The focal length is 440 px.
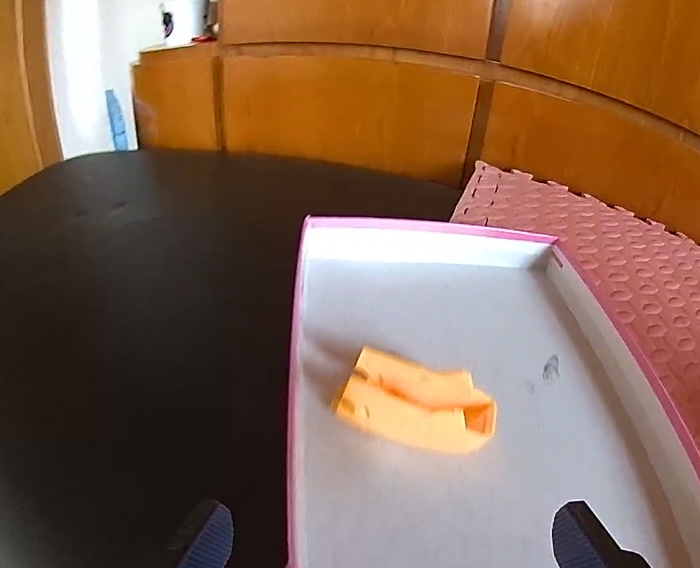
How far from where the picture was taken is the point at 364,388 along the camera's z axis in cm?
18.0

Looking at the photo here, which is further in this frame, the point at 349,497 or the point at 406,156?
the point at 406,156

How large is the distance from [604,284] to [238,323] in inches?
11.26

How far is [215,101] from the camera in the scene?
62.6cm

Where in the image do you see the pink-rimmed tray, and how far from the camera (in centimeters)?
(502,525), 15.4 centimeters

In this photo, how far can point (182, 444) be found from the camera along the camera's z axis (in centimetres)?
21.6

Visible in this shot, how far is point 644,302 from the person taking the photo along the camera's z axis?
0.31 meters

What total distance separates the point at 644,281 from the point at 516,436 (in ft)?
0.81

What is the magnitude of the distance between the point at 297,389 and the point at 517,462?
0.347 feet

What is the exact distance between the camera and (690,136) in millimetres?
393

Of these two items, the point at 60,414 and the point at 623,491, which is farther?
the point at 60,414

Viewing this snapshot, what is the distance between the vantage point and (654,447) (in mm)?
180

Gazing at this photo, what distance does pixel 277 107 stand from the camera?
0.60 meters

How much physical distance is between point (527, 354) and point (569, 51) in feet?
1.28

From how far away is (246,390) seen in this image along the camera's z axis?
0.25 m

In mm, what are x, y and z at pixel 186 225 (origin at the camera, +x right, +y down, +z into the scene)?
(-168, -67, 436)

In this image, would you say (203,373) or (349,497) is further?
(203,373)

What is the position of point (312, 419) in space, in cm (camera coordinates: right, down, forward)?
(-1.7, 6.1, 19.4)
